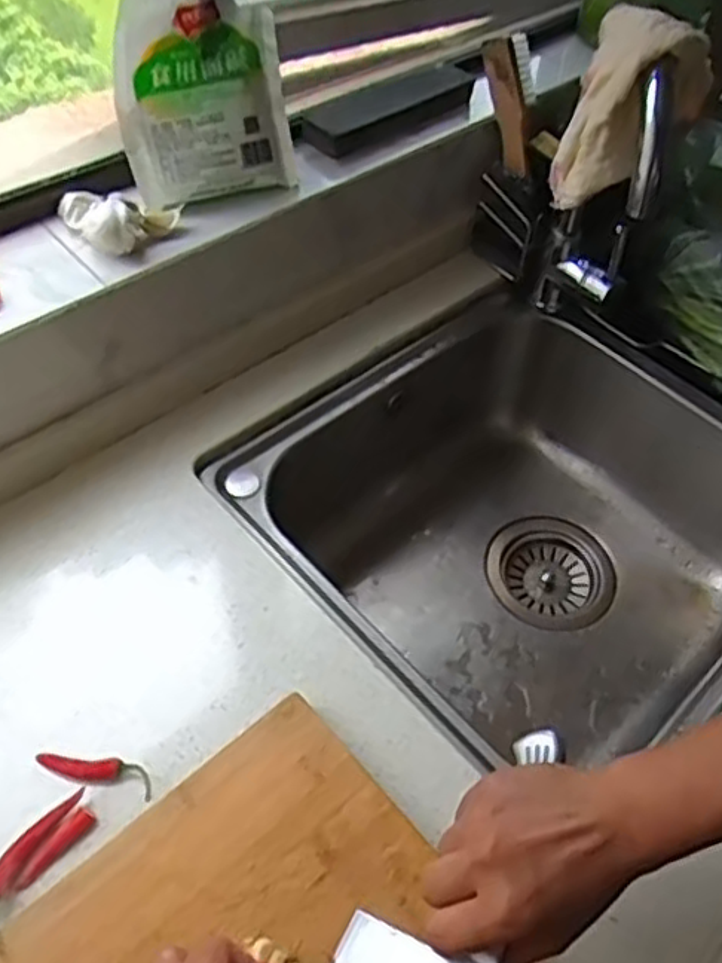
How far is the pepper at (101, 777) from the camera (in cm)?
53.1
